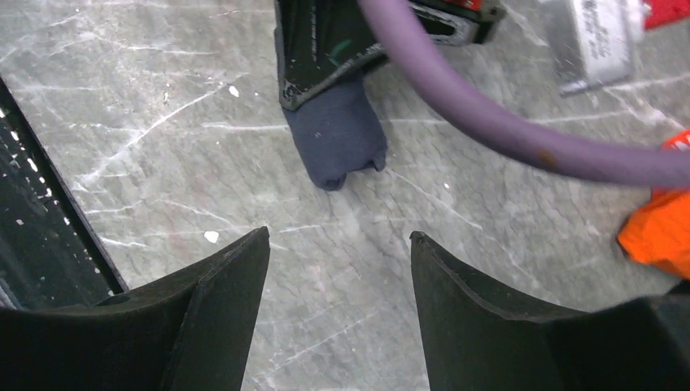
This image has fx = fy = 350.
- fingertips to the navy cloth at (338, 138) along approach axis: 73 millimeters
